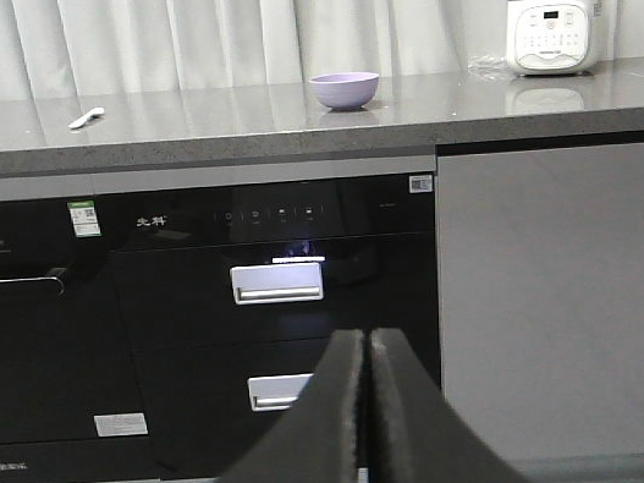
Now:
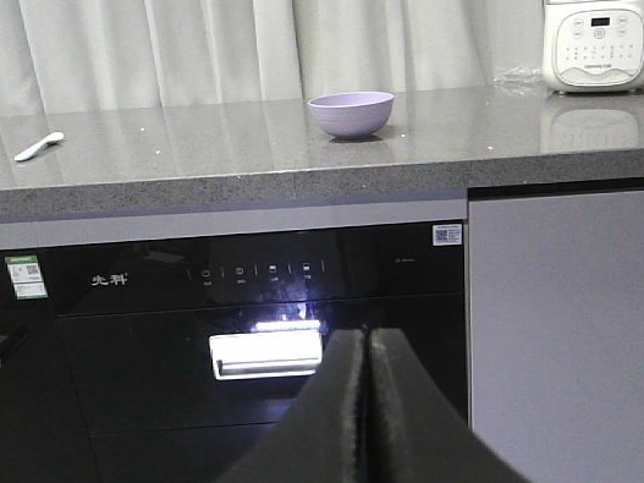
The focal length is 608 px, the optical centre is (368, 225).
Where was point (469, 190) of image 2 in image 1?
[437, 146]
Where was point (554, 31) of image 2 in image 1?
[514, 23]
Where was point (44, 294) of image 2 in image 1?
[98, 233]
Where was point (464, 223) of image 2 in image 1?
[434, 174]
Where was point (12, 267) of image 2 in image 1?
[73, 210]
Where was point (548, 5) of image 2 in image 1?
[509, 1]
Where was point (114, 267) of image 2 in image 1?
[154, 211]
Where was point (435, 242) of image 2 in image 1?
[411, 190]
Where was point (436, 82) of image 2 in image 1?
[418, 69]
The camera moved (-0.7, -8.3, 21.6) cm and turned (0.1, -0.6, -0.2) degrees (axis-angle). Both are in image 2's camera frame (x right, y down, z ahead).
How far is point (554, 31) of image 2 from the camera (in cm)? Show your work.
Match in image 1: (514, 23)
Lens distortion: small
Corrected for the turn = (514, 23) rotated by (-0.1, 0.6, 0.2) degrees = (521, 24)
Parallax in x = 521 - 554 = -33 px
Pixels from centre = 521 - 368 = 153 px
Depth = (focal length × move right - pixels from centre × move ahead) / parallax = (608 × (-0.7) - 153 × 21.6) / (-33) = (-425.6 - 3304.8) / (-33) = -3730.4 / (-33) = 113.0 cm
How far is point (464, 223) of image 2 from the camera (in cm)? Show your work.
Match in image 1: (434, 174)
Lens distortion: small
Corrected for the turn = (434, 174) rotated by (-0.1, 0.6, 0.2) degrees = (441, 175)
Parallax in y = 175 - 223 = -48 px
Pixels from centre = 175 - 225 = -50 px
Depth = (focal length × move down - pixels from centre × move ahead) / parallax = (608 × (-8.3) - (-50) × 21.6) / (-48) = (-5046.4 - (-1080)) / (-48) = -3966.4 / (-48) = 82.6 cm
